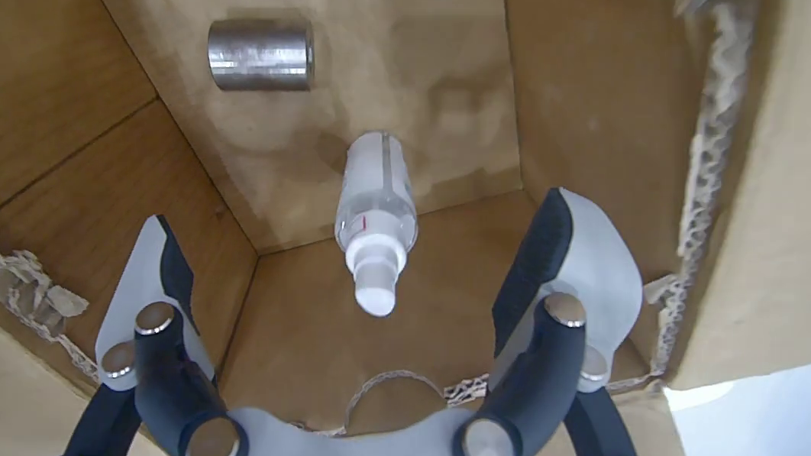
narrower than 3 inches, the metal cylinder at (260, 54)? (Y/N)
Y.
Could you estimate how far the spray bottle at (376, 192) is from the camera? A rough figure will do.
18 centimetres.
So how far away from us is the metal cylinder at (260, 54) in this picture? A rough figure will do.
19 centimetres.
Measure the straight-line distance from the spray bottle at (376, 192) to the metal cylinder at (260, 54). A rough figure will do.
9 centimetres.
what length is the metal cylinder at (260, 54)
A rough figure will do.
6 centimetres.
